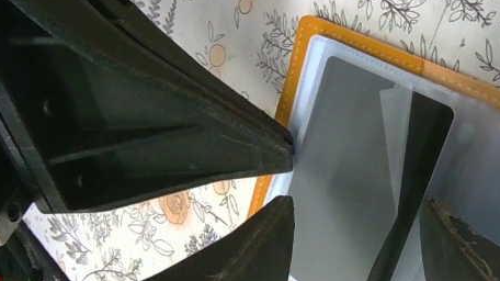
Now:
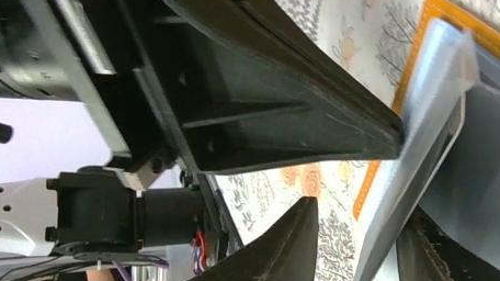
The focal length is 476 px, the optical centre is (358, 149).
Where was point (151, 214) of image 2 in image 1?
out of view
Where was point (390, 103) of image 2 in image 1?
[274, 114]
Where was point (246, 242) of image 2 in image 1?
[73, 276]
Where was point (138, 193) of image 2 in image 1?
out of view
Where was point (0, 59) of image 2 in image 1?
out of view
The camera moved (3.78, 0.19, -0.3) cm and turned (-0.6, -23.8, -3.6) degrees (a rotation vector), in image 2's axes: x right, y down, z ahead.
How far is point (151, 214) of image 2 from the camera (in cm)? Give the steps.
Same point in image 1: out of view, so can't triangulate
Depth ≈ 48.4 cm
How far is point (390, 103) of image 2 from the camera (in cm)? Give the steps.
Same point in image 1: (274, 114)
Lens distortion: small
With the camera's turn undone = (274, 114) rotated by (0.6, 23.8, 3.6) degrees = (477, 109)
Disparity in x = 477 − 390 = 87 px
Pixels from centre = 477 − 358 = 119 px
Depth = (focal length × move right − pixels from centre × move ahead) / disparity = (476 × 3.78 − 119 × (-0.3)) / 87 = (1799.28 − (-35.7)) / 87 = 1834.98 / 87 = 21.1 cm
